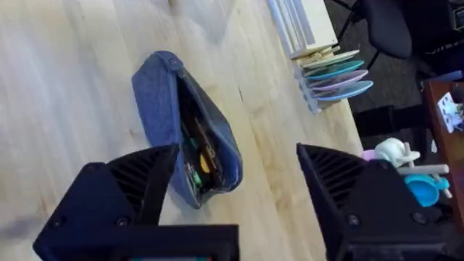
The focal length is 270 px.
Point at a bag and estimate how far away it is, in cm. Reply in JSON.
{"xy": [164, 90], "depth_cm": 34.5}
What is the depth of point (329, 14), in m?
2.146
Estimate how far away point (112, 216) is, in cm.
10.9
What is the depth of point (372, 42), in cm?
173.4
